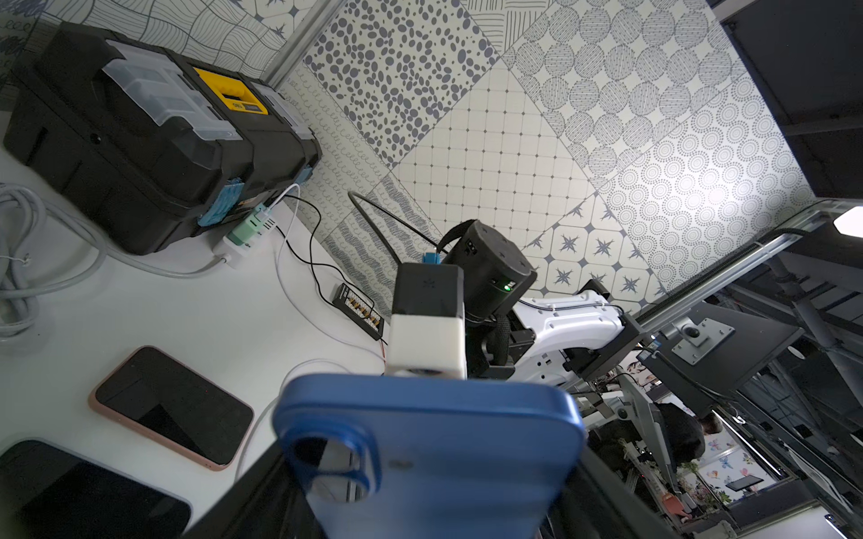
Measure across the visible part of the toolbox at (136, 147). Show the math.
True size ≈ 26.8 cm
Endpoints: (82, 212), (208, 64)
Size in pixels = √((208 − 82)² + (212 − 64)²) = 194 px
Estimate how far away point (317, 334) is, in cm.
58.2
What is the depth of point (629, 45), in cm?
63.3
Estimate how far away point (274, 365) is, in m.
0.469
